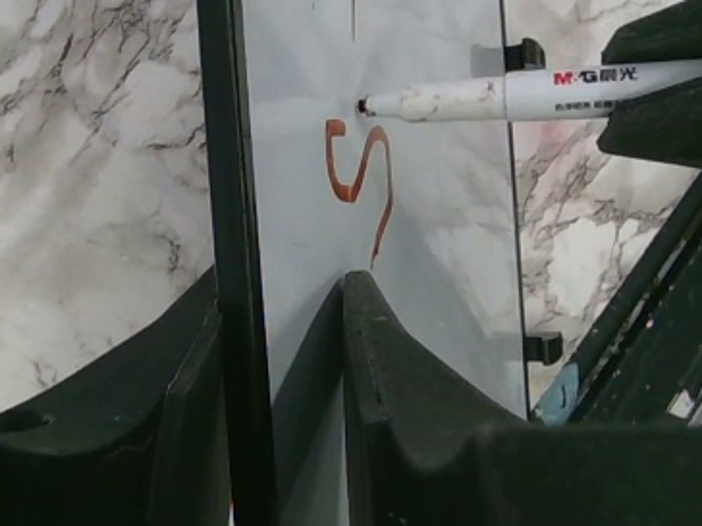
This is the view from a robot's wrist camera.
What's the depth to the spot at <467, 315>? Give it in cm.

26.8 centimetres

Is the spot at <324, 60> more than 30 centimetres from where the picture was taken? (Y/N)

N

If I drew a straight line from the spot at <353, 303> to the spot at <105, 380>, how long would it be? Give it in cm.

4.6 centimetres

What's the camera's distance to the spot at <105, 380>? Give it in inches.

3.5 inches

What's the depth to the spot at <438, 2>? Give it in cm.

24.1 centimetres

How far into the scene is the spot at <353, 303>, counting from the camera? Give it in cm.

12.3 centimetres

